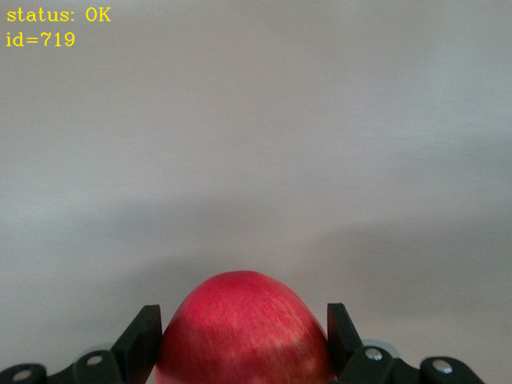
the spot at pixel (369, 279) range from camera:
26.7 centimetres.
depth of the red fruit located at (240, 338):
12.4 centimetres.
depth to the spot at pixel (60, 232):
29.5 centimetres.
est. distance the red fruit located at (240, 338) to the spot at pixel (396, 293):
18.6 centimetres.
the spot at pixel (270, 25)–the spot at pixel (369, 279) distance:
21.9 centimetres.
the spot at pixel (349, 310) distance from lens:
27.0 centimetres.
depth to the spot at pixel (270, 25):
26.8 centimetres.
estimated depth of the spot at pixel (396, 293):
26.5 centimetres.
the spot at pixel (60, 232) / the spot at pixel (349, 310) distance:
25.5 centimetres.
